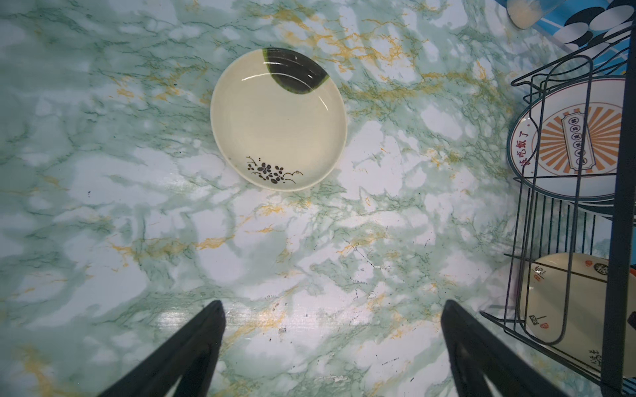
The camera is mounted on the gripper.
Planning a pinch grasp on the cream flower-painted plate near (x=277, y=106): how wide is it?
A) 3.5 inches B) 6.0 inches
B
